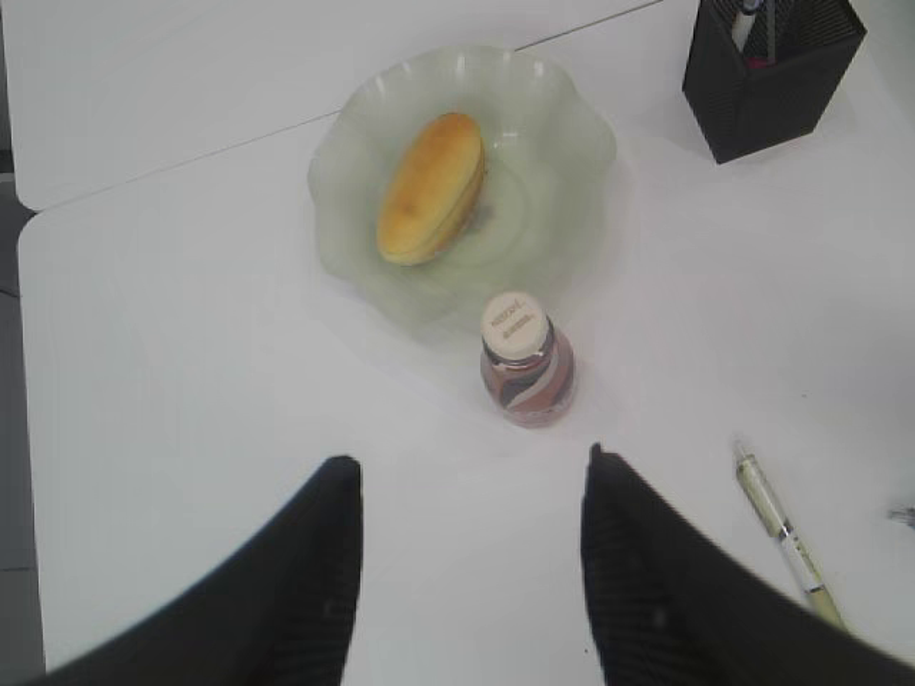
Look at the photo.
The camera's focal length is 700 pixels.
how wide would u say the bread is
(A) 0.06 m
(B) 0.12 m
A
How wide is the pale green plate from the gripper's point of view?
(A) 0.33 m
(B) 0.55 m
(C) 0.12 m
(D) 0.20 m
D
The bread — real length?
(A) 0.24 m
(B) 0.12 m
B
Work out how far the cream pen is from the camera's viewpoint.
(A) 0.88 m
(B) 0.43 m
B
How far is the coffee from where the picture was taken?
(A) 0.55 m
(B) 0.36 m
B
